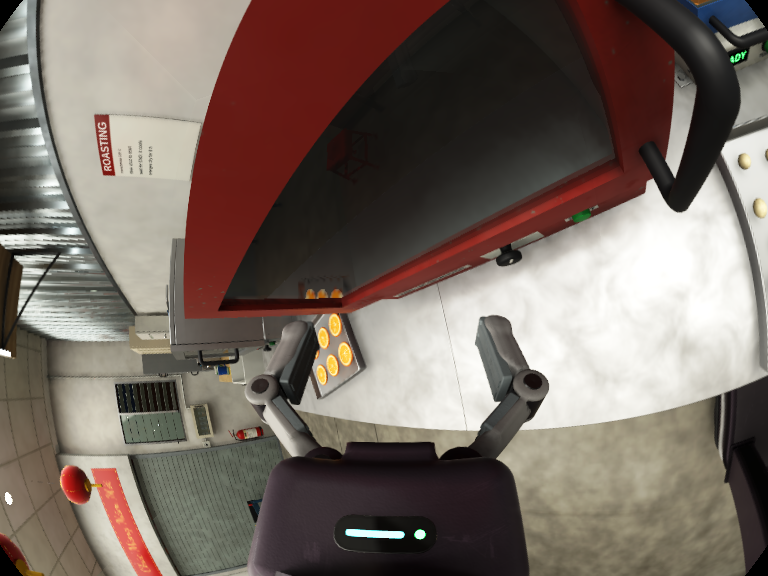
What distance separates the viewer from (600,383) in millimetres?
252

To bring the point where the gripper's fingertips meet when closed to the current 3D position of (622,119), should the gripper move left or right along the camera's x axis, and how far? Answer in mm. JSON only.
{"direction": "right", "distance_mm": 109}

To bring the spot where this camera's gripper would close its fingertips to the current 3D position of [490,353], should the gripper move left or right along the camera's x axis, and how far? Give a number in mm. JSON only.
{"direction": "right", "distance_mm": 34}

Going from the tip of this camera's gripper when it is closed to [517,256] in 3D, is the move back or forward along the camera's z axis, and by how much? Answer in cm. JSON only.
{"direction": "forward", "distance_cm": 16.9}

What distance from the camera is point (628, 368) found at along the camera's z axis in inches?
8.90

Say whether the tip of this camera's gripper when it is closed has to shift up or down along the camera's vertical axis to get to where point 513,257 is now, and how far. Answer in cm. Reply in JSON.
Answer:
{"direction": "up", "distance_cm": 5.3}

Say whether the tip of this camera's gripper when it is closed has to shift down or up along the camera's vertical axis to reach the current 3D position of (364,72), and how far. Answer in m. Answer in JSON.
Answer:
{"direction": "up", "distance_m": 0.081}

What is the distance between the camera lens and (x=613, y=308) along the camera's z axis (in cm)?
24.7

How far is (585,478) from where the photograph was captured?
78.4 cm

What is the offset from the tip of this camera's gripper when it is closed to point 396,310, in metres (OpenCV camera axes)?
(0.019, 0.024, 0.409)

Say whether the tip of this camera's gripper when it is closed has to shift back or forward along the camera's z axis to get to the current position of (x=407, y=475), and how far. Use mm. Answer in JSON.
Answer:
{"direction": "back", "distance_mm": 70}

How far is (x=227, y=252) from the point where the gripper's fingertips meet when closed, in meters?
0.115

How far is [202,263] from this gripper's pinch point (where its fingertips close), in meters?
0.136

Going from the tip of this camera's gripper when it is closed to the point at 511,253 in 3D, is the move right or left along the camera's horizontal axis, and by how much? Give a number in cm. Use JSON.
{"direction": "right", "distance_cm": 13.7}

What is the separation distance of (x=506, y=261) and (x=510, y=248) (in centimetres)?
2.0

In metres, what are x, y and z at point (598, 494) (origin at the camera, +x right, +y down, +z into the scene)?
(0.938, 0.903, 0.714)

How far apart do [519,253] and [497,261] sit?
28mm

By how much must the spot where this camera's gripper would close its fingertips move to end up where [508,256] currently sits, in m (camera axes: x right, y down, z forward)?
(0.134, -0.054, 0.170)

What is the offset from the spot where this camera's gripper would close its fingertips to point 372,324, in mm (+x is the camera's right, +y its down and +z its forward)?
(-29, 58, 464)

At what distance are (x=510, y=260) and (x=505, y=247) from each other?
0.020 meters
